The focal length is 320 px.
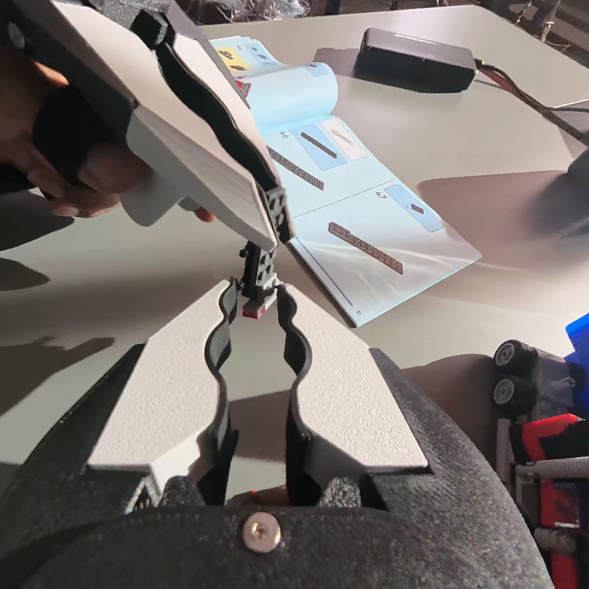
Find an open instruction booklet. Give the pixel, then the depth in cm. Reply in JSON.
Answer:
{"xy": [375, 223], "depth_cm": 25.9}

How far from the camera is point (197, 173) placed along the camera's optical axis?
111 millimetres

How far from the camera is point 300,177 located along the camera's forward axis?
0.272 metres

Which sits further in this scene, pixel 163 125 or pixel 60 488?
pixel 163 125

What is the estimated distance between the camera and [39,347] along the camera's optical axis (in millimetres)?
158

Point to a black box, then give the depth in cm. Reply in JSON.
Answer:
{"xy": [415, 60], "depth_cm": 38.6}

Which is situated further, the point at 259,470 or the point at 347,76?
the point at 347,76

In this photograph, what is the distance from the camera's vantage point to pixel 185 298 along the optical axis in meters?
0.192

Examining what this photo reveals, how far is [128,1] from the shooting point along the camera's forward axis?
0.412ft

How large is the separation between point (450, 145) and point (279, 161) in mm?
178

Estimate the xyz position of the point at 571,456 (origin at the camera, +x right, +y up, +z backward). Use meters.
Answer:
(0.109, -0.065, -0.135)

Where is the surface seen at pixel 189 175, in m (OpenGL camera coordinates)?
(-0.038, 0.042, -0.111)

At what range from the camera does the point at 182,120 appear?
0.110 meters

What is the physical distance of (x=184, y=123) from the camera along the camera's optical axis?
11.0 centimetres

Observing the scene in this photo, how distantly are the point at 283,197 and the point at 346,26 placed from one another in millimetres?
454

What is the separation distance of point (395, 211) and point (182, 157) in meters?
0.202

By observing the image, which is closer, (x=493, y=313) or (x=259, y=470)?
(x=259, y=470)

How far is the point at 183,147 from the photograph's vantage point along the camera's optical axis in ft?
0.355

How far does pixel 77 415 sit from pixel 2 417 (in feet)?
0.398
